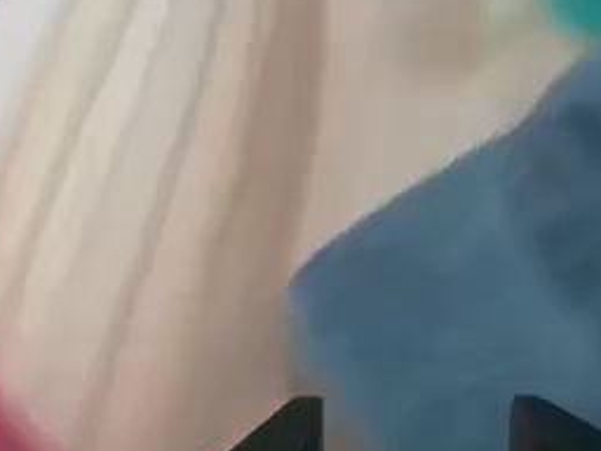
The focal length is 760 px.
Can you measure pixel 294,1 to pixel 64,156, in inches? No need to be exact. 5 in
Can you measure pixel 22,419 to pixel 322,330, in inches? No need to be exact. 4 in
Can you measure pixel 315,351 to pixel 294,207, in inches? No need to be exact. 3 in
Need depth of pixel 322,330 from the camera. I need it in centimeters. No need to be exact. 22 cm
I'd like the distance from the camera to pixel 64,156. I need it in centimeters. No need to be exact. 30 cm
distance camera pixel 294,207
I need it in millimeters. 289 mm
